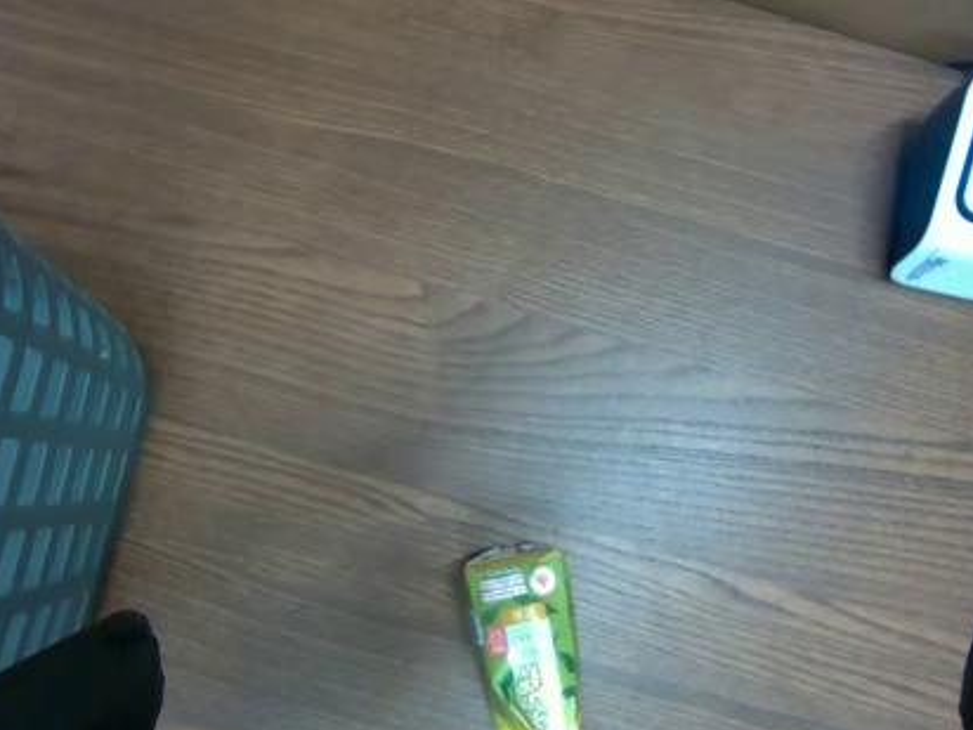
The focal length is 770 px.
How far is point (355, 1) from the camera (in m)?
0.503
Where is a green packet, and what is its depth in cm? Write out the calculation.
Pixel: (516, 572)
Edges: (487, 685), (578, 667)
Span in the image = sqrt((578 - 487)^2 + (685 - 667)^2) = 93 px
Real span: about 4.9 cm
Depth = focal length * real span / span in the image = 770 * 4.9 / 93 = 40.6 cm
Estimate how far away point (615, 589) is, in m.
0.459
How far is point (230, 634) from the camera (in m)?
0.438
